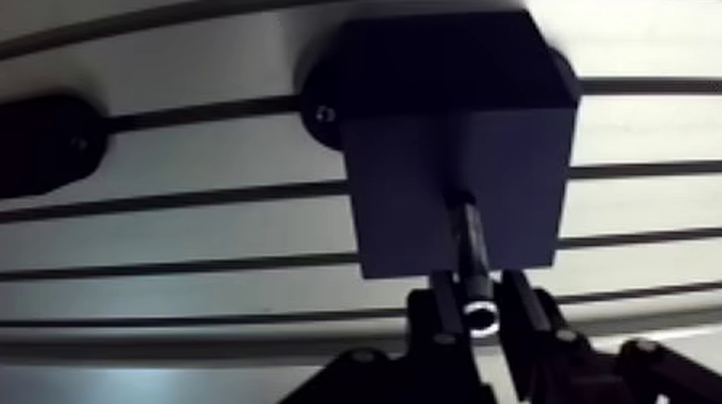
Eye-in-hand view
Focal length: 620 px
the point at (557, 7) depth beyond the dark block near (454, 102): 0.042 meters
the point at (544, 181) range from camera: 0.201 meters
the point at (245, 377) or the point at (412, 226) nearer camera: the point at (412, 226)
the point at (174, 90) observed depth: 0.261 meters
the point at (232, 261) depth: 0.343 meters
